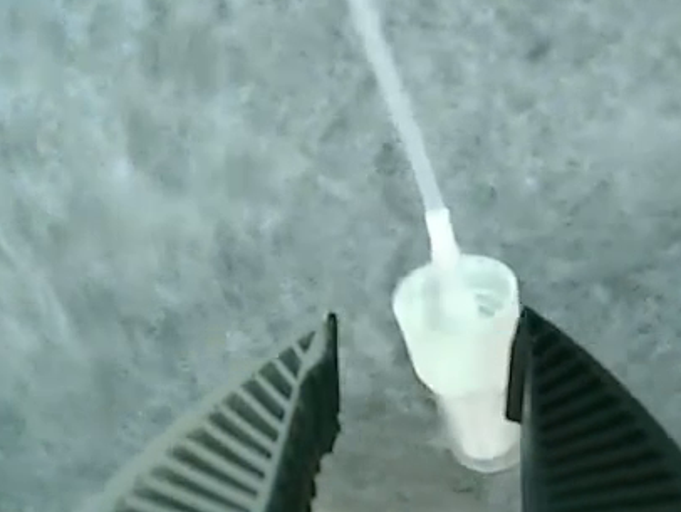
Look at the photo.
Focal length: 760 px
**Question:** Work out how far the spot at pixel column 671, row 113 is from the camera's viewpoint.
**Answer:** 5.0in

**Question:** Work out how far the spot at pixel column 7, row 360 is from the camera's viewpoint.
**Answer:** 8.3in

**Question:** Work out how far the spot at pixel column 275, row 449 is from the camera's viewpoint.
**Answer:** 4.0in

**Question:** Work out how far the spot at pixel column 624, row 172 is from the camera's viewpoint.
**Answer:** 5.3in

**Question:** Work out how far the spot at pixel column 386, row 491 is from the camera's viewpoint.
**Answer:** 7.6in

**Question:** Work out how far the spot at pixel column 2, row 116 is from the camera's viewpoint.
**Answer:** 6.8in

